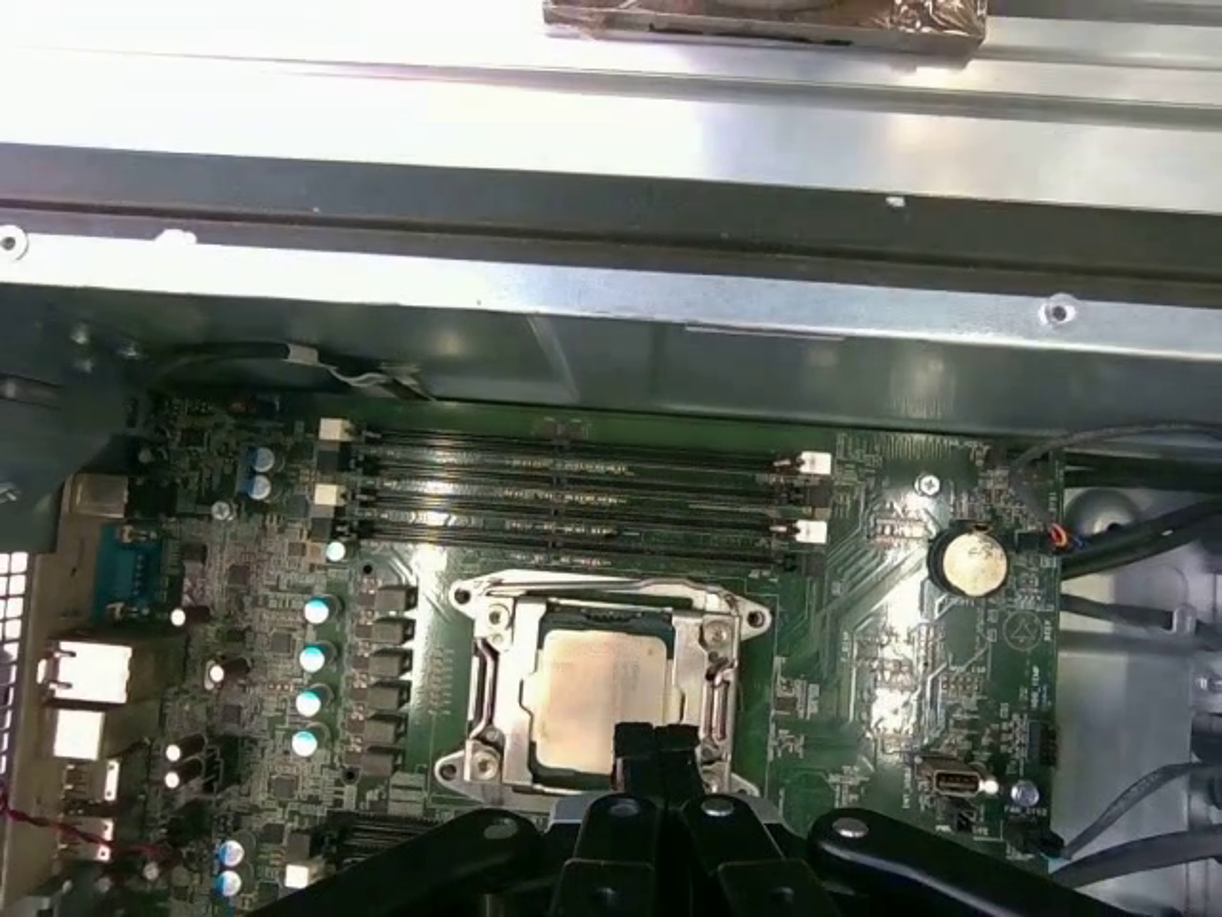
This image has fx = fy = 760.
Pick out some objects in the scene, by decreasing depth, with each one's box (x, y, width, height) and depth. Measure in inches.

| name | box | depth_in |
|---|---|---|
| black cable | [1060, 594, 114, 36] | 9.9 |
| black cable | [1062, 499, 160, 80] | 9.7 |
| cylindrical capacitor | [250, 447, 27, 27] | 9.5 |
| cylindrical capacitor | [246, 474, 27, 27] | 9.5 |
| green computer motherboard | [95, 395, 965, 520] | 9.4 |
| cylindrical capacitor | [304, 594, 38, 33] | 9.3 |
| cylindrical capacitor | [164, 732, 42, 32] | 9.3 |
| black cable | [1008, 422, 214, 103] | 9.3 |
| cylindrical capacitor | [298, 642, 36, 32] | 9.3 |
| cylindrical capacitor | [164, 758, 40, 31] | 9.3 |
| cylindrical capacitor | [294, 684, 38, 34] | 9.3 |
| cylindrical capacitor | [170, 606, 42, 23] | 9.3 |
| metal CPU socket bracket | [433, 569, 340, 243] | 9.2 |
| cylindrical capacitor | [290, 724, 38, 34] | 9.2 |
| cylindrical capacitor | [206, 657, 46, 27] | 9.2 |
| cylindrical capacitor | [216, 839, 30, 30] | 9.2 |
| cylindrical capacitor | [214, 867, 34, 31] | 9.1 |
| black cable | [147, 342, 285, 59] | 8.7 |
| black cable | [1052, 825, 170, 63] | 7.7 |

